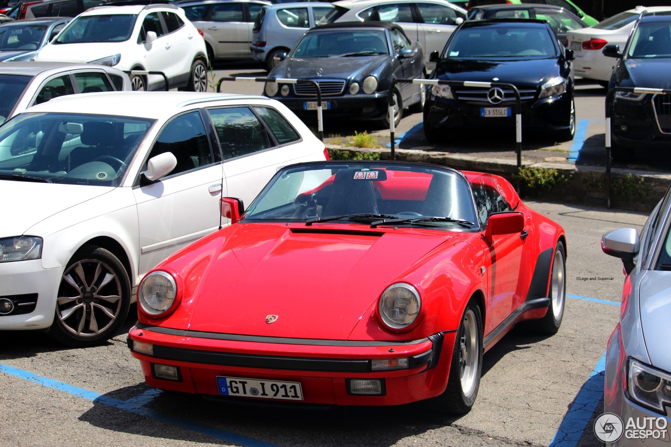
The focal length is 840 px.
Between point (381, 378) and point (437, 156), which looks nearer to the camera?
point (381, 378)

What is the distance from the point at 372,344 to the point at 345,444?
533 mm

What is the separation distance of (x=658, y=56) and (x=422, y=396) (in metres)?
8.72

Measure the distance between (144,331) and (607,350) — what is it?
91.3 inches

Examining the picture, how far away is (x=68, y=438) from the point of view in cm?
423

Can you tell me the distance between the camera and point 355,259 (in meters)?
4.69

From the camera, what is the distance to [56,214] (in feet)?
18.3

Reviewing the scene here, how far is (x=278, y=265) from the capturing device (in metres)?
4.71

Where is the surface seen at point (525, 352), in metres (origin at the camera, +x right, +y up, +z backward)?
(1.32, -0.90, -5.89)

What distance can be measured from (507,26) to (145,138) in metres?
8.42

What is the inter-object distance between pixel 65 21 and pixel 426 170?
1333 cm

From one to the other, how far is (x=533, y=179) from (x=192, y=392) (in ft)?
24.6

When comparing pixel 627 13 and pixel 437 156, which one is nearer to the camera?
pixel 437 156

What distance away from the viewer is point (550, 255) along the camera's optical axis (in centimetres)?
618

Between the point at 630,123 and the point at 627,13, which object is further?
the point at 627,13

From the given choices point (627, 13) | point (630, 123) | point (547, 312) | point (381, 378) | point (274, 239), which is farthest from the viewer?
point (627, 13)

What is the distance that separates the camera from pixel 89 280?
574cm

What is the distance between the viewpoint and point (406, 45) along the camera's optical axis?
612 inches

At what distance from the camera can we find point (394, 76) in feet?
46.0

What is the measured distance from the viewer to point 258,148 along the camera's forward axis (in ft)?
24.7

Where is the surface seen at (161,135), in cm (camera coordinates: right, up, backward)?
(-135, 68, -657)

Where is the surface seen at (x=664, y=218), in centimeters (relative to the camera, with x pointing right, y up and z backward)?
(165, 3, -425)

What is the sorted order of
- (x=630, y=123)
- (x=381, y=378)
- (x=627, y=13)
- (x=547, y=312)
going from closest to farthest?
(x=381, y=378) → (x=547, y=312) → (x=630, y=123) → (x=627, y=13)
